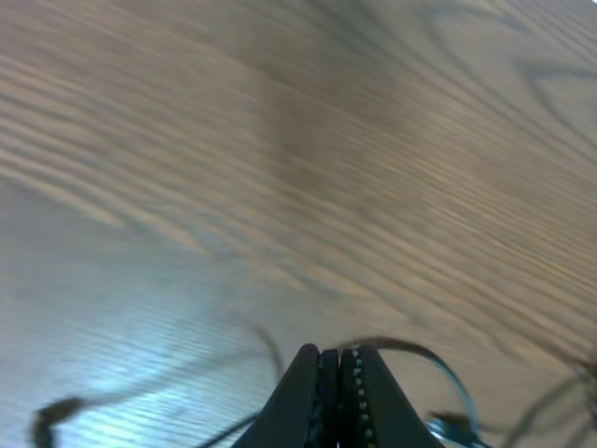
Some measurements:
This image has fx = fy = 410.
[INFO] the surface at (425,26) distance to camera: 334mm
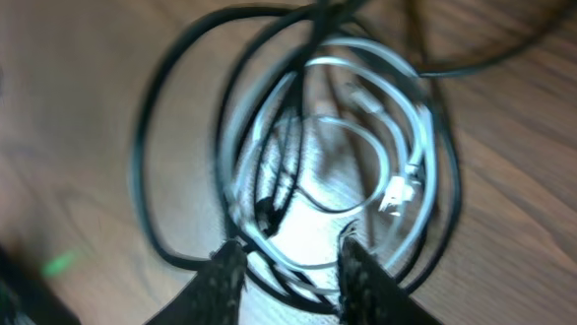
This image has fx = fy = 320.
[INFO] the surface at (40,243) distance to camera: 375mm
